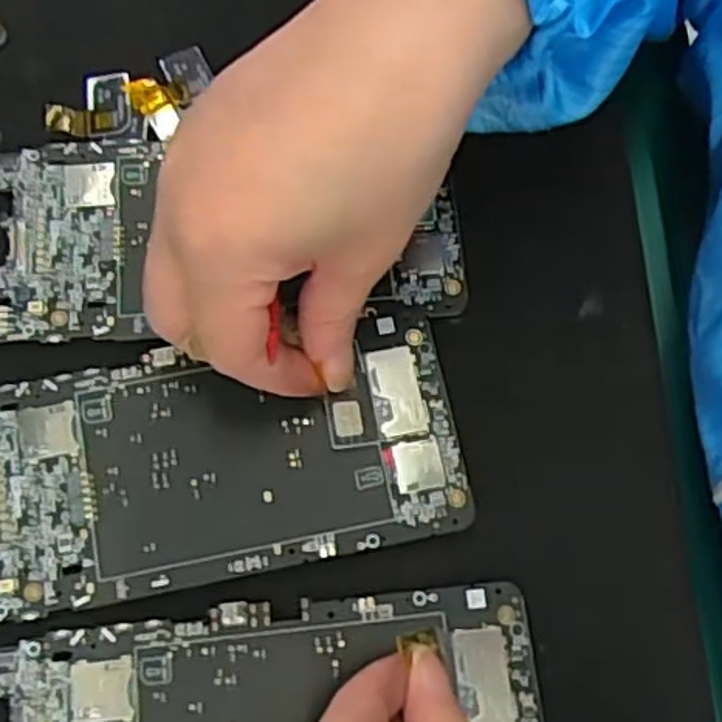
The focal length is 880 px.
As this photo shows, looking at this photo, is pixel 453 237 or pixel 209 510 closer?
pixel 209 510

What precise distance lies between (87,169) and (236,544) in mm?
139

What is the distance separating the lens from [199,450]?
275 mm

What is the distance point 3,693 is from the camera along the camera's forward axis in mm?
251

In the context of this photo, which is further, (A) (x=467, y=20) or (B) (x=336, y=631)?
(B) (x=336, y=631)

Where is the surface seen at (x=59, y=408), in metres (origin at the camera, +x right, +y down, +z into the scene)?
(-0.095, 0.015, 0.275)

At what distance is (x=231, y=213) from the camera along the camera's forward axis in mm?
209

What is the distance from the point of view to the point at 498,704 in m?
0.257

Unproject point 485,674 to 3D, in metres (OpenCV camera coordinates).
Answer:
(0.036, 0.092, 0.259)

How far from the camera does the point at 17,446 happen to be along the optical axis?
27.2cm

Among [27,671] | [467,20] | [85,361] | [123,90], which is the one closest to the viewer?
[467,20]

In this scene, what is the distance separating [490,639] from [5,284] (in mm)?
192

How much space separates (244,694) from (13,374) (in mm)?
123

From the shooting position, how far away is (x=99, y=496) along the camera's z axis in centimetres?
26.9

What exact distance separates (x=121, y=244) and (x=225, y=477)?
8.8cm

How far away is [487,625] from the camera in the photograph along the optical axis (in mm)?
264

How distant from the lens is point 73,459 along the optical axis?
271 millimetres

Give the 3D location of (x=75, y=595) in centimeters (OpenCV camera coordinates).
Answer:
(-8.5, 7.0, 26.1)

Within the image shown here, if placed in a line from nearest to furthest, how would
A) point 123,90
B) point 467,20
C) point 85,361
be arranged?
point 467,20 < point 85,361 < point 123,90

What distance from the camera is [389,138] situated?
0.703 feet

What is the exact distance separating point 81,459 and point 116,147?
0.110 m

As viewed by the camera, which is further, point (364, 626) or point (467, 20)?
point (364, 626)

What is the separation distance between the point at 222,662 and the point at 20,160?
18.3 centimetres
